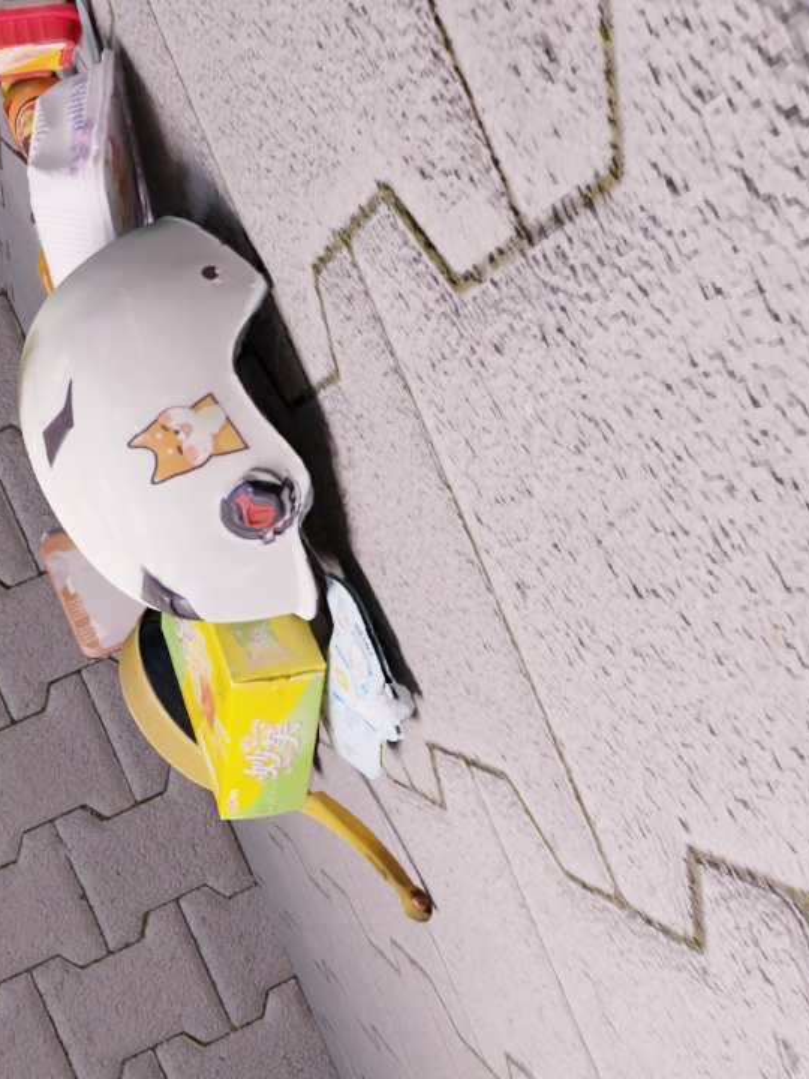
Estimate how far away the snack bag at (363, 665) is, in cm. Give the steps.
Edge pixels: (356, 594), (358, 771)
True size ~ 12.1 cm
Size in pixels = sqrt((358 - 356)**2 + (771 - 594)**2) = 177 px
Focal length ~ 1370 px
Distance = focal length * true size / size in pixels = 1370 * 12.1 / 177 = 93.7 cm
